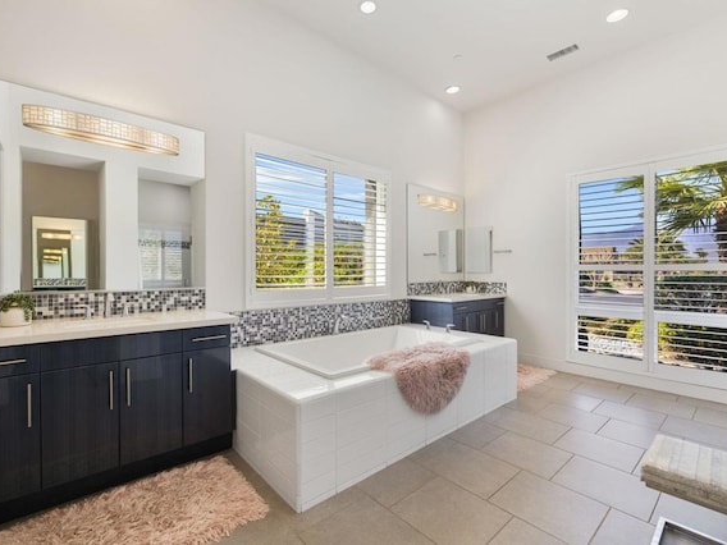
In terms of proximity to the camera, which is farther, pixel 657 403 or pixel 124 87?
pixel 657 403

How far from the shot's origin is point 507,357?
349 cm

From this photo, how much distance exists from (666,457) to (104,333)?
278cm

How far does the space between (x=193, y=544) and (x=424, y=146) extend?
15.2ft

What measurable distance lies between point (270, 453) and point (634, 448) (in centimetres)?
250

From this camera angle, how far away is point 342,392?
6.87 ft

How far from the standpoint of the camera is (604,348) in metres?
4.29

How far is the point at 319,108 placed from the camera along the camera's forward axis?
366 centimetres

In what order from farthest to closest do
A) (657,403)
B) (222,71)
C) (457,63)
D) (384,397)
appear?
(457,63) → (657,403) → (222,71) → (384,397)

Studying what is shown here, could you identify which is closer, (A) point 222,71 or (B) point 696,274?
(A) point 222,71

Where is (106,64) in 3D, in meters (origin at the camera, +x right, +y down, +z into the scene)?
(-1.76, -1.42, 2.44)

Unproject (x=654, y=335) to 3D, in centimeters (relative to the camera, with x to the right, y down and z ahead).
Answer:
(304, 66, 394)

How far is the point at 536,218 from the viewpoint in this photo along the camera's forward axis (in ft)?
15.8

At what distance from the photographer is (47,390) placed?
1781 millimetres

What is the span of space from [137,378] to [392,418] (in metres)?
1.56

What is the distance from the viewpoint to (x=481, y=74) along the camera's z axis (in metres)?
4.52

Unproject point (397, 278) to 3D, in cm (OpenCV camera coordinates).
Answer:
(41, 7, 446)

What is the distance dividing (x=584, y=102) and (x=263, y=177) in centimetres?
389

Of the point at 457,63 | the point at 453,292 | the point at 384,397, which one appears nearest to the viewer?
the point at 384,397

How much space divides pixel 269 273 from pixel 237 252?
1.12 ft

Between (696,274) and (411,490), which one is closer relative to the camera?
(411,490)

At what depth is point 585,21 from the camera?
3589 millimetres

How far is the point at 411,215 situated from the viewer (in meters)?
4.64
